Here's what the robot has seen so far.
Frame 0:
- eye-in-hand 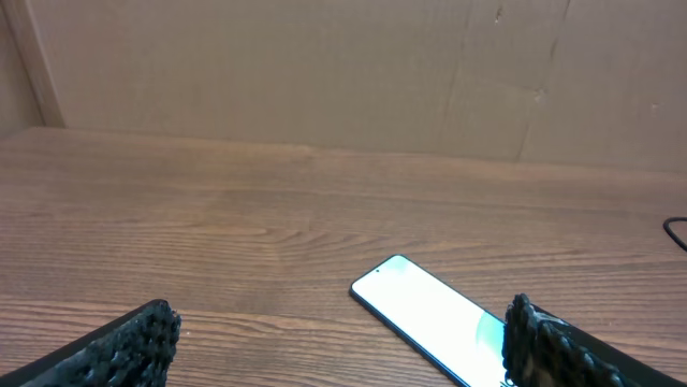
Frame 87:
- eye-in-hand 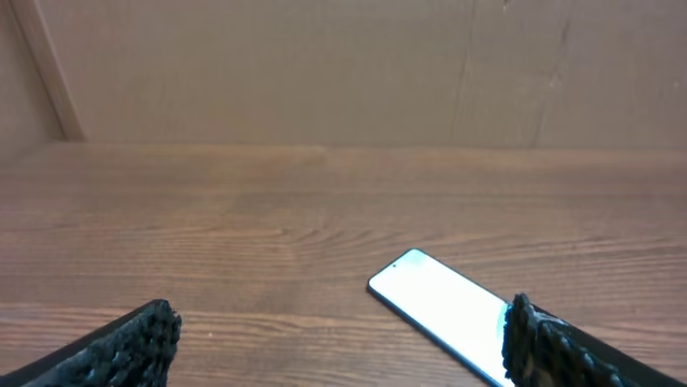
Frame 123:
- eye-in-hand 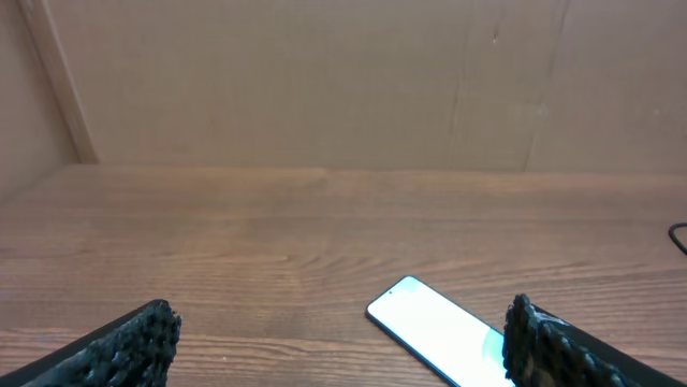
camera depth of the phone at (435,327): 34 cm
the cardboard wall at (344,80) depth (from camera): 58 cm
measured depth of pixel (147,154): 66 cm
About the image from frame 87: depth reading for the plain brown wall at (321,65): 56 cm
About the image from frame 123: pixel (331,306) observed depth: 37 cm
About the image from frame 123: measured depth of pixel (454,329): 33 cm
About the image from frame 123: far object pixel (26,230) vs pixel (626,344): Pixel (26,230)
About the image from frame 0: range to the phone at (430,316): 30 cm
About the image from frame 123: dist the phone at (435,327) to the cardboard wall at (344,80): 41 cm
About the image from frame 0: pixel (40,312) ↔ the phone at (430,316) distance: 33 cm
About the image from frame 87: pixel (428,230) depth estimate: 41 cm
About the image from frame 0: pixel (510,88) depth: 57 cm
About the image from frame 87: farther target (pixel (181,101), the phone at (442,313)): Pixel (181,101)
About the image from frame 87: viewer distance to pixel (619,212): 44 cm
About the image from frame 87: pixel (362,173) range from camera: 53 cm
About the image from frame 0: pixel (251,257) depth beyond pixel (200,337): 9 cm
